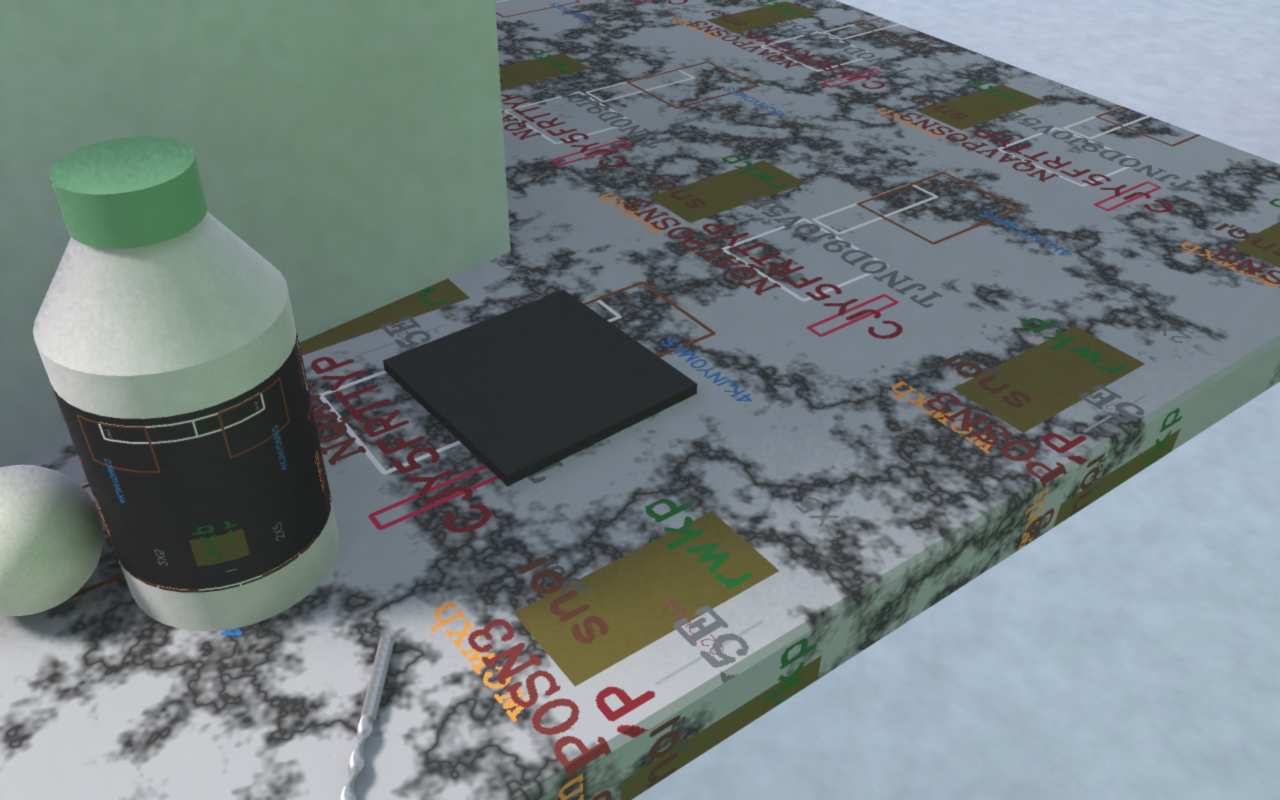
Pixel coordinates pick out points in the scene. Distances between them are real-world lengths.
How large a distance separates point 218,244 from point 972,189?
0.368m

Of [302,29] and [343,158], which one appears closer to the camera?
[302,29]

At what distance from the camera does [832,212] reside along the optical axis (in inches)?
19.33

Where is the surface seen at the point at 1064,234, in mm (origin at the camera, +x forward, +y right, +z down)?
(478, 186, -73)

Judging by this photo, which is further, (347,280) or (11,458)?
(347,280)

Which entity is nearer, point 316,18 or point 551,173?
point 316,18

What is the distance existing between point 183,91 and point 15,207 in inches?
2.30

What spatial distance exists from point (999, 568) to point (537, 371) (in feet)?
4.285

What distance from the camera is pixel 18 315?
0.324 metres

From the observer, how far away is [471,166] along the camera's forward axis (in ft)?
1.385

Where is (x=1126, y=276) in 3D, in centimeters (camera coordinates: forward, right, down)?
(45.0, 20.1, -5.1)

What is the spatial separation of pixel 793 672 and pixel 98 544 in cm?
19.2

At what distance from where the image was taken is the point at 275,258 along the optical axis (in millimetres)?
378

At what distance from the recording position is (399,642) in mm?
290

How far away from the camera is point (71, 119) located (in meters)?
0.310

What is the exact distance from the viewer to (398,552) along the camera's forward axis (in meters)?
0.316

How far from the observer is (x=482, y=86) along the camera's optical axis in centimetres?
40.9

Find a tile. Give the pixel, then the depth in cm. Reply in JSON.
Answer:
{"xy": [538, 384], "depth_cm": 37.6}
